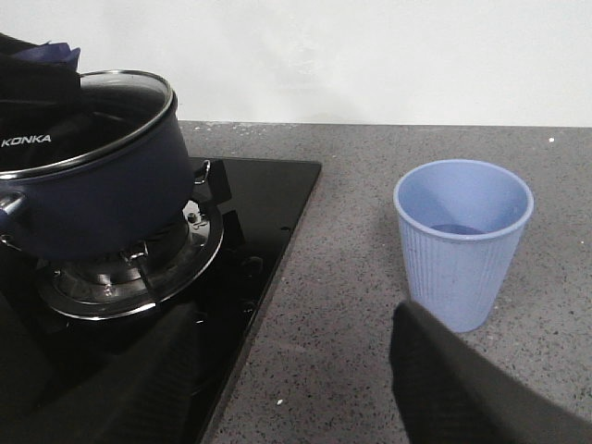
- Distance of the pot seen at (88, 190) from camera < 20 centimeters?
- No.
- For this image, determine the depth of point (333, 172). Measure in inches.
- 20.4 inches, roughly.
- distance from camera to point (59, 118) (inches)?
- Depth: 13.0 inches.
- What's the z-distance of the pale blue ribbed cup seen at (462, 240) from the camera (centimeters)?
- 26.2 centimeters.
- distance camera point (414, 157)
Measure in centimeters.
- Somewhere near 51.9 centimeters.
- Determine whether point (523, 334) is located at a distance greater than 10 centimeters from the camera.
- Yes.
